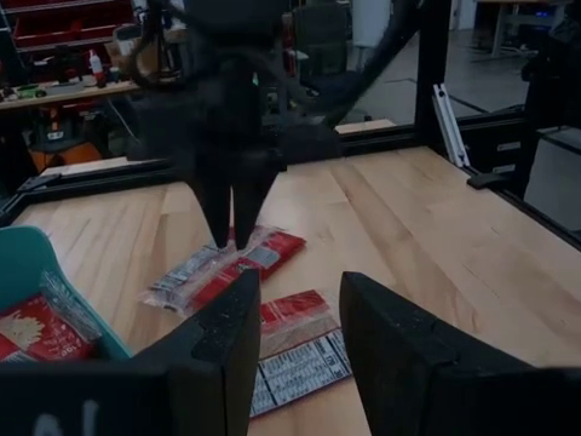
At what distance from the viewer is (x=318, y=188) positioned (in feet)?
1.957

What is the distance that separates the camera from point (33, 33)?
3.301m

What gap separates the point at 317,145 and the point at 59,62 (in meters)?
3.276

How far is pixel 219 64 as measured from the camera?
270mm

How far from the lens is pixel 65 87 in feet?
8.452

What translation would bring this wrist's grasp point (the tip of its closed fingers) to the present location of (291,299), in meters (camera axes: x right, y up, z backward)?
(-0.004, -0.058, -0.267)

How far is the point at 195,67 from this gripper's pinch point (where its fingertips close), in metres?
0.207

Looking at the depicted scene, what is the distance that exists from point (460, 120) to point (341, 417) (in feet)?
2.072

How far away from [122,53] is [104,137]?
0.595 m

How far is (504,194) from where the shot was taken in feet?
1.761

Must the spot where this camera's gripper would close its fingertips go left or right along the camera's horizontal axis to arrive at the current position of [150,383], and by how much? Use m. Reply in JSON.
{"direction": "left", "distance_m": 0.017}

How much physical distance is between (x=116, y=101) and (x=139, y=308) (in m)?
2.862

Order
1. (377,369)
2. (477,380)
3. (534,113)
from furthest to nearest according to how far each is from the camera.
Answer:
(534,113), (377,369), (477,380)

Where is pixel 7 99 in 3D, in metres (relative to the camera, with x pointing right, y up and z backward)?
(-1.815, 0.759, -2.408)

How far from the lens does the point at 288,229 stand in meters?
0.499

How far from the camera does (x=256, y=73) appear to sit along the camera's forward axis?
11.30 inches

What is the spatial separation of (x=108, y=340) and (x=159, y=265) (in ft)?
0.638

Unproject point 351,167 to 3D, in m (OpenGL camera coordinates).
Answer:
(0.100, 0.083, -0.656)

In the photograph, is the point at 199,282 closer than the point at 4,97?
Yes

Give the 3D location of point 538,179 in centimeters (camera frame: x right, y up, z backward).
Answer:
(149.8, 23.1, -244.1)

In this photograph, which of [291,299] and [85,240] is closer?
[291,299]

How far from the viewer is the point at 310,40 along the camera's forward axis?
3.401 m

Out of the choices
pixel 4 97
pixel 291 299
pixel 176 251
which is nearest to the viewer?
pixel 291 299

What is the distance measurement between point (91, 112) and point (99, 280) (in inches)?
106.84

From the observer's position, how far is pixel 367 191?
1.890 ft

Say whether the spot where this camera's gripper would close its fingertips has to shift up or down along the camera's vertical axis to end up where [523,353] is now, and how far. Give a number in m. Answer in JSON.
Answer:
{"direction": "down", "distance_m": 0.086}

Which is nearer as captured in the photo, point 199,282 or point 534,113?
point 199,282
